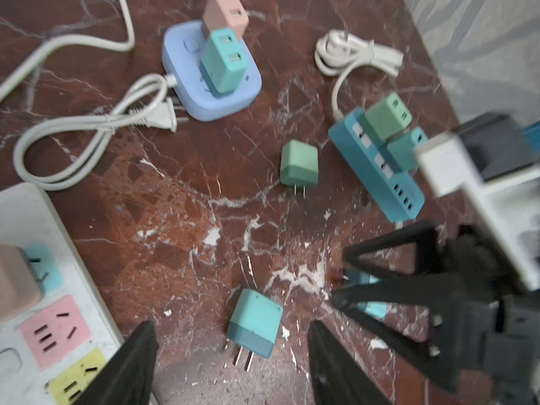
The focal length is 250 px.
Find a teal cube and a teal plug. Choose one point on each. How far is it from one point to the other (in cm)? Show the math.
Teal cube: pixel (225, 63), depth ≈ 22.8 cm
Teal plug: pixel (255, 321), depth ≈ 23.4 cm
Gap in the image plane ≈ 22.4 cm
Depth gap = 23.4 - 22.8 = 0.6 cm
Straight-line distance = √(gap in the image plane² + depth gap²) = √(22.4² + 0.6²) = 22.4 cm
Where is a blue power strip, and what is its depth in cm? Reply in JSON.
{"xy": [394, 190], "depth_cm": 34.5}
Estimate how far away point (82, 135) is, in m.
0.24
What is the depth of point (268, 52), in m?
0.35
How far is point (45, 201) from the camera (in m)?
0.19
